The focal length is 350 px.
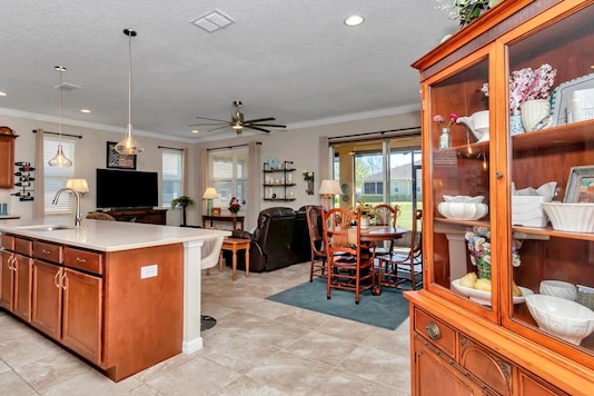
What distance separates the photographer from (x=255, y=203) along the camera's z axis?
8270 millimetres

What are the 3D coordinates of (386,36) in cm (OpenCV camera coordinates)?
(88, -160, 340)

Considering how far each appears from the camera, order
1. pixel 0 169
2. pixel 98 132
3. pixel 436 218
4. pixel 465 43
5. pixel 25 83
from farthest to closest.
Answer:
pixel 98 132 > pixel 0 169 > pixel 25 83 > pixel 436 218 > pixel 465 43

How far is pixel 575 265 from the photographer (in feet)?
3.95

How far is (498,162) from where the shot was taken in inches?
47.1

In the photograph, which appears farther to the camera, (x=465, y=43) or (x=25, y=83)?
(x=25, y=83)

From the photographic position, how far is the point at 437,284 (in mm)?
1578

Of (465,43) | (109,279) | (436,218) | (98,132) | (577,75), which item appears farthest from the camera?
(98,132)

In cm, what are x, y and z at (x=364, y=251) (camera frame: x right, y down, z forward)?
(87, 70, 465)

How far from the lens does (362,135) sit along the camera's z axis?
687 cm

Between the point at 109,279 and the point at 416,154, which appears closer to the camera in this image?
the point at 109,279

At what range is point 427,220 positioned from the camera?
161cm

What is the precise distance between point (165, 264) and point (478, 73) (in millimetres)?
2344

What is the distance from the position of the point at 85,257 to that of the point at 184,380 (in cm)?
110

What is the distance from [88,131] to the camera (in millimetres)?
7189

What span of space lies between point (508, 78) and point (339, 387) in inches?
81.2

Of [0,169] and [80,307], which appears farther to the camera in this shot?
[0,169]

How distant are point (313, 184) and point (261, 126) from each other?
5.76 ft

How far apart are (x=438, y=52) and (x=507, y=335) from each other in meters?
1.11

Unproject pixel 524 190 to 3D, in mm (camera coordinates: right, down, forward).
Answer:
(766, -27, 1213)

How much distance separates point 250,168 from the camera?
8.30 metres

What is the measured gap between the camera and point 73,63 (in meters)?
3.89

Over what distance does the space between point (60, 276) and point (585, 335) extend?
3.07 m
